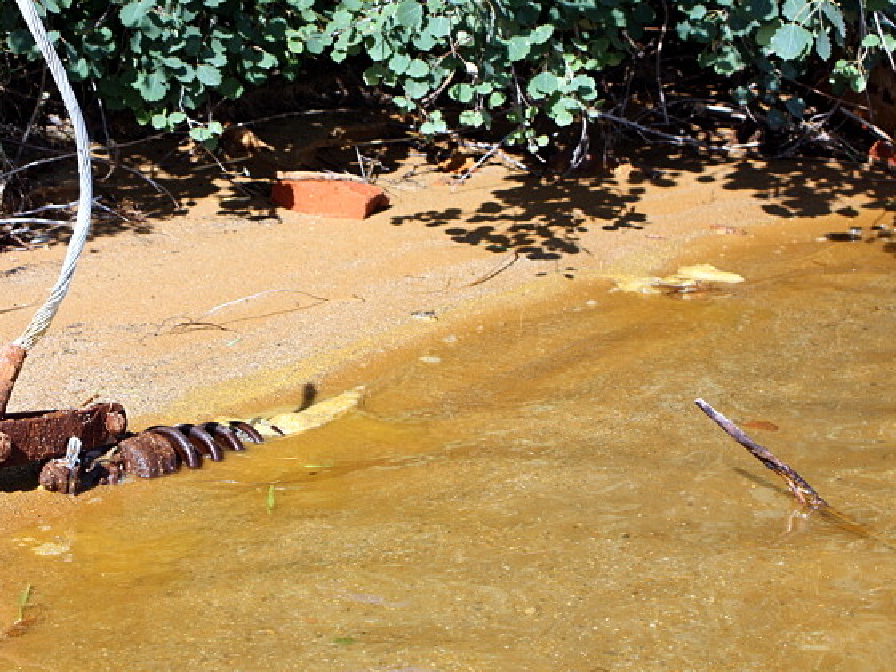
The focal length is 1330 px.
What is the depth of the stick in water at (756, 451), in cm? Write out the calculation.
Edges: (700, 398), (821, 509)
True span ≈ 36.1 cm
Span in pixels = √((821 - 700)² + (509 - 398)²) = 164 px
Depth = focal length × true span / span in pixels = 1330 × 36.1 / 164 = 292.8 cm
